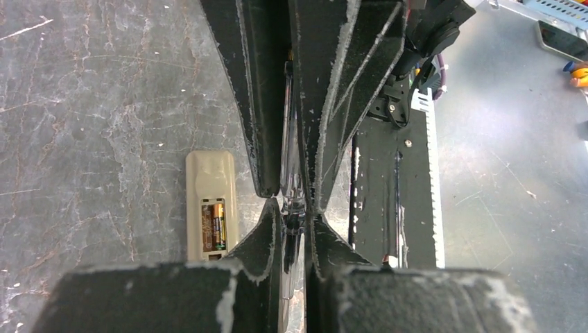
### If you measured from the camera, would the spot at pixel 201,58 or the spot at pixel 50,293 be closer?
The spot at pixel 50,293

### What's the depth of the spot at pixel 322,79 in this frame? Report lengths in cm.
8.5 cm

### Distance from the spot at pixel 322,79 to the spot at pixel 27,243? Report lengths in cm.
31.1 cm

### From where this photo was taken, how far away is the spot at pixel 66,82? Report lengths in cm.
31.1 cm

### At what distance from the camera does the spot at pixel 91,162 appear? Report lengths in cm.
29.3 cm

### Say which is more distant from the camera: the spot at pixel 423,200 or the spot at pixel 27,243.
The spot at pixel 423,200

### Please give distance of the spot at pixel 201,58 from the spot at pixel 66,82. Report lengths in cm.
14.3 cm

